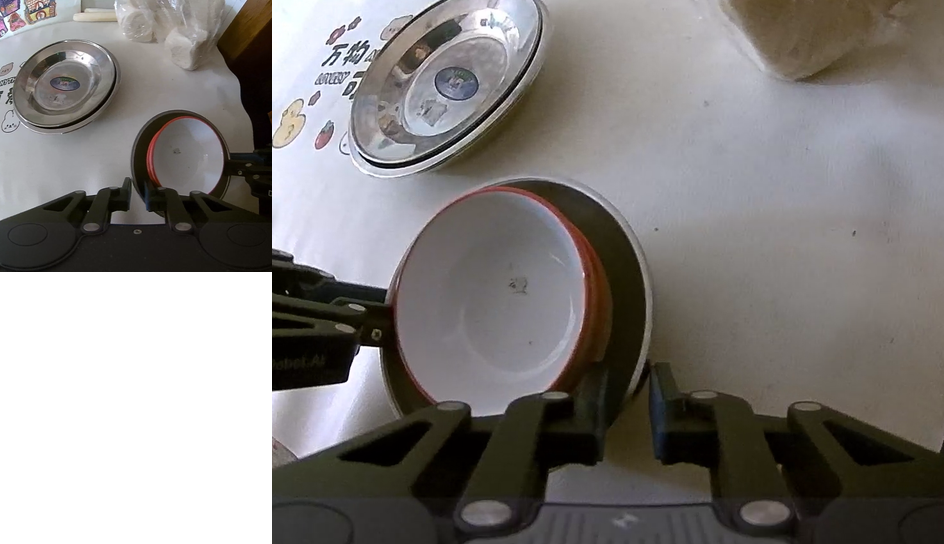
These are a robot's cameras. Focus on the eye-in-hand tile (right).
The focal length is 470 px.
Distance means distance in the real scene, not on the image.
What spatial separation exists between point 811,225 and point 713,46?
133 millimetres

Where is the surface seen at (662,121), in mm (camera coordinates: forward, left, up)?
(257, -30, 85)

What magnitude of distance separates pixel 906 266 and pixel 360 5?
62.1 cm

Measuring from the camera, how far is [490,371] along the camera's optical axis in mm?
179

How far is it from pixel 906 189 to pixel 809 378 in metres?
0.105

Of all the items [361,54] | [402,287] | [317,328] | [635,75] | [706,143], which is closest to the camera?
[317,328]

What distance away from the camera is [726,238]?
0.222m

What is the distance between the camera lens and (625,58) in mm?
283

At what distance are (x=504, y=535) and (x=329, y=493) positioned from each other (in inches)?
1.05

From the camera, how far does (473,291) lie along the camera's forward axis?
18.9cm

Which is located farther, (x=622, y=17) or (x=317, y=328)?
(x=622, y=17)

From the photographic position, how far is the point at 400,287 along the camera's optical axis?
0.177 meters

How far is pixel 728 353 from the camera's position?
204mm

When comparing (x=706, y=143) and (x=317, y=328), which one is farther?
(x=706, y=143)

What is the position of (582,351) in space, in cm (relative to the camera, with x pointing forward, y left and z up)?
(15.0, 0.8, -2.6)

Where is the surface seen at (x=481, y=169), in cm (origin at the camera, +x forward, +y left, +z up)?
(28.9, 8.1, 6.5)

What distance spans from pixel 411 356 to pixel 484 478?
0.120 metres

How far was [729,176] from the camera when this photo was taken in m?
0.232

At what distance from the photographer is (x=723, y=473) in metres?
0.067

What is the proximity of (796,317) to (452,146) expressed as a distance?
20.8 centimetres

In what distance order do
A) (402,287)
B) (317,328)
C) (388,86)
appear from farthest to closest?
(388,86) > (402,287) > (317,328)

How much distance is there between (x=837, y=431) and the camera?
0.256 feet

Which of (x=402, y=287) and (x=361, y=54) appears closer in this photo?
(x=402, y=287)
